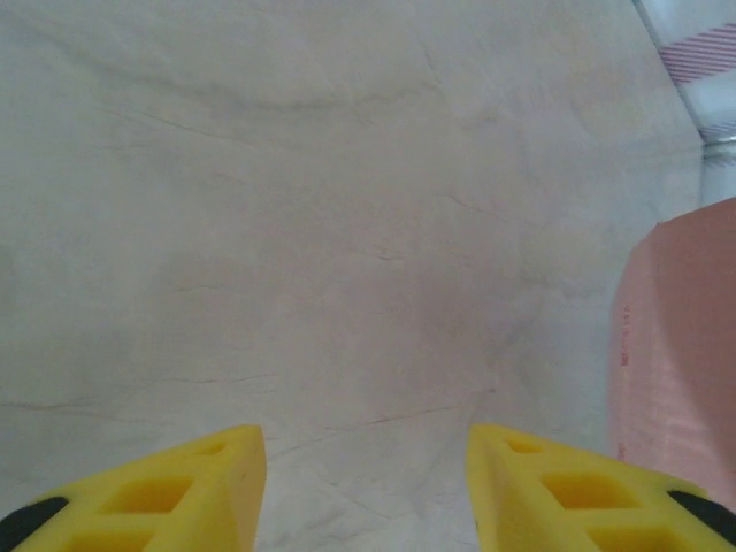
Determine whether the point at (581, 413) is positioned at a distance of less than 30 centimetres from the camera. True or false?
false
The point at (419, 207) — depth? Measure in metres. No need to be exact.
0.24 metres
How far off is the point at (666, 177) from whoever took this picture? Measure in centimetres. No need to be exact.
55 centimetres
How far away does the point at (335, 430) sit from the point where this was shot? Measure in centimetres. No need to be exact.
20 centimetres
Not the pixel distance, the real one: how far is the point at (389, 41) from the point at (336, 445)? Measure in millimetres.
199 millimetres
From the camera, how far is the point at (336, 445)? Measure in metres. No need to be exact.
0.20 metres
